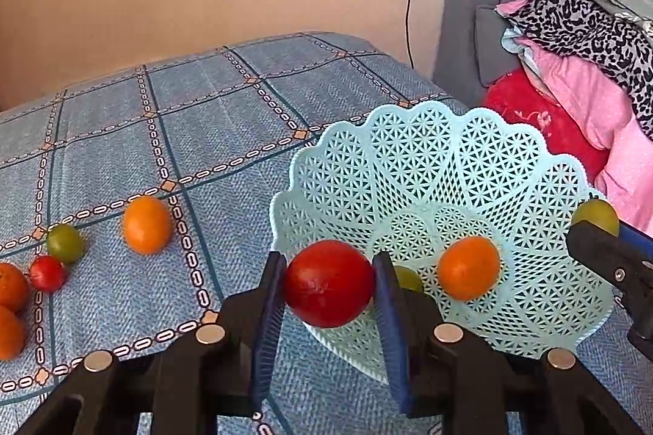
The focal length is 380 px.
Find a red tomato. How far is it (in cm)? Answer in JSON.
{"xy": [329, 283], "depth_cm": 10.7}
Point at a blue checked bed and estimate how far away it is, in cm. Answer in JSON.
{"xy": [99, 149], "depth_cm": 32.8}
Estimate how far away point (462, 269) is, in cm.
20.2
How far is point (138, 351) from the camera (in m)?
0.188
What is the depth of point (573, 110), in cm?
109.3
